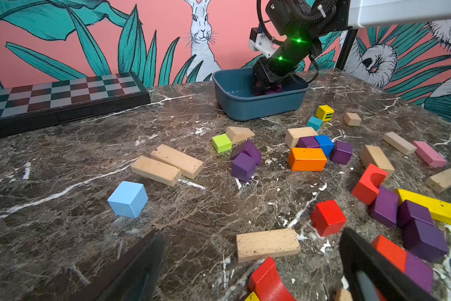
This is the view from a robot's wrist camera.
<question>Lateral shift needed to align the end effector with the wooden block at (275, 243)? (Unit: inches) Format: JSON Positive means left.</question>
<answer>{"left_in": -1}</answer>
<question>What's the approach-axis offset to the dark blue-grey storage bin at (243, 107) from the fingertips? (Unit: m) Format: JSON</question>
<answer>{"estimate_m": 0.33}</answer>
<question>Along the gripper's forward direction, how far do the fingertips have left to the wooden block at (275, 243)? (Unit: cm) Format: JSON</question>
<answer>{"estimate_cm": 7}</answer>
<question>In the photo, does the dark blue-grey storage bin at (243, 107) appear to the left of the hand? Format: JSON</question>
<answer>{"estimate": true}</answer>
